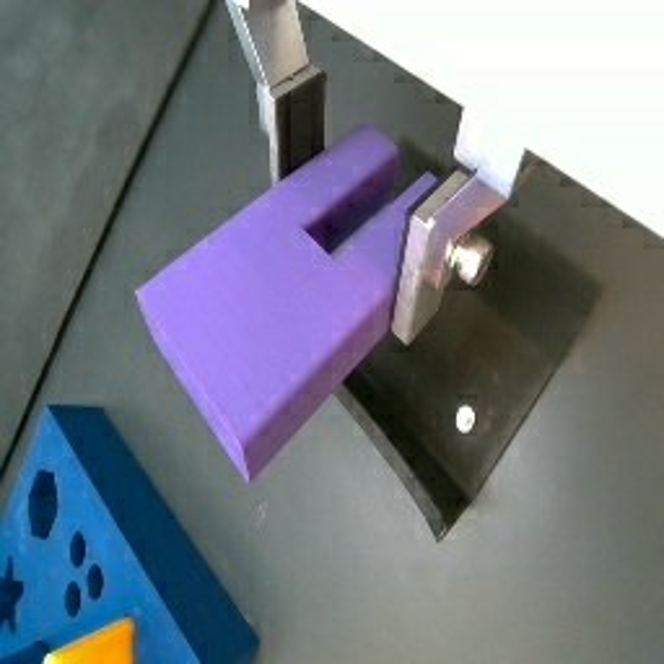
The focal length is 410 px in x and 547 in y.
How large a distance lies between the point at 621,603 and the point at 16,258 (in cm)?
50.8

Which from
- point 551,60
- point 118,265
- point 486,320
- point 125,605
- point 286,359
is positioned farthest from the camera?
point 118,265

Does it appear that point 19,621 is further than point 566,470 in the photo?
Yes

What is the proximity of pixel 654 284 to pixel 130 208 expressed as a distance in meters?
0.413

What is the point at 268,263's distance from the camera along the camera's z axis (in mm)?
134

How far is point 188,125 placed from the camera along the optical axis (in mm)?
373

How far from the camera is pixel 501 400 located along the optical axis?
0.723 feet

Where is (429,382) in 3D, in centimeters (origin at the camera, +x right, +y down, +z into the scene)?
(6.2, 2.1, 24.0)

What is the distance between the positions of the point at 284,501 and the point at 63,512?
0.179m

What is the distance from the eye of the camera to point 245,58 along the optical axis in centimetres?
35.0

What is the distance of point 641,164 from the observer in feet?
0.187

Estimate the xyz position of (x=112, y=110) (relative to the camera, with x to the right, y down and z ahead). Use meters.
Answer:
(-0.197, -0.157, 0.376)

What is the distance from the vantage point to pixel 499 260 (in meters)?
0.227

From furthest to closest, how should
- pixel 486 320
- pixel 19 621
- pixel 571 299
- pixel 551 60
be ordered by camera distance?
1. pixel 19 621
2. pixel 486 320
3. pixel 571 299
4. pixel 551 60

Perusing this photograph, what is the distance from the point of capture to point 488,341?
0.227 metres

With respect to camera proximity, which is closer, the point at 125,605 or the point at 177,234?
the point at 125,605

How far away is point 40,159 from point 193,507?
0.923 feet

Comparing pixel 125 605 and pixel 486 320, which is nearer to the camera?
pixel 486 320

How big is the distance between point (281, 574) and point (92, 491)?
0.493 ft

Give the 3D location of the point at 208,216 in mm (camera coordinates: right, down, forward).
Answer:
(-99, -76, 347)

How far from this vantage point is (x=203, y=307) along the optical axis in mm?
124

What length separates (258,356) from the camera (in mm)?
118
